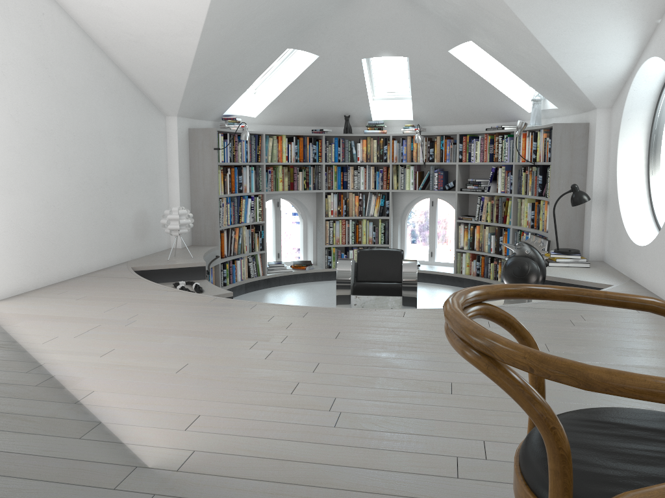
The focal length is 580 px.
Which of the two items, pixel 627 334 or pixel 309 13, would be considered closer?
pixel 627 334

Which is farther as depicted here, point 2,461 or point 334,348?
point 334,348

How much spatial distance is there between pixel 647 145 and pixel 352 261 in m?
2.96

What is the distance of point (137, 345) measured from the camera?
3.04m

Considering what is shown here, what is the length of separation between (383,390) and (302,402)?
1.17ft

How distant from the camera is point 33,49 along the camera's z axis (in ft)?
14.2

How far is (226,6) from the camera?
466 cm

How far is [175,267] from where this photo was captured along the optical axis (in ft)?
18.1

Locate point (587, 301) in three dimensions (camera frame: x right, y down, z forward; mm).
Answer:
(506, 138, 1142)

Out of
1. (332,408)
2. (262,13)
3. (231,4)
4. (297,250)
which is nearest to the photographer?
(332,408)

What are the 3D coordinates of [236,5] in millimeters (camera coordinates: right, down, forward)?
(-794, -1864, 4737)

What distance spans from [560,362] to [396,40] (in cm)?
647

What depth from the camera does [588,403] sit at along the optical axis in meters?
2.31

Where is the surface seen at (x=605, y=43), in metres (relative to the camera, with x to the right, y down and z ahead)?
(2.16, -1.49, 4.55)

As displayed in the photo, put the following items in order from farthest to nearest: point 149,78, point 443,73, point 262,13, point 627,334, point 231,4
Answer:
1. point 443,73
2. point 149,78
3. point 262,13
4. point 231,4
5. point 627,334

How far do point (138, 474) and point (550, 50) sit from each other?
437 cm

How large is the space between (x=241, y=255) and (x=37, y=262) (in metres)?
2.99

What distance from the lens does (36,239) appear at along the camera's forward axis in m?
4.42

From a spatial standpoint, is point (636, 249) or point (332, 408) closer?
point (332, 408)

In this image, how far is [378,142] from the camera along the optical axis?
26.2 ft

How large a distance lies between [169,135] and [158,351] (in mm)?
3949

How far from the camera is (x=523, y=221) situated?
6.80 metres

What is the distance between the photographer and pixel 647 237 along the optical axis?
190 inches
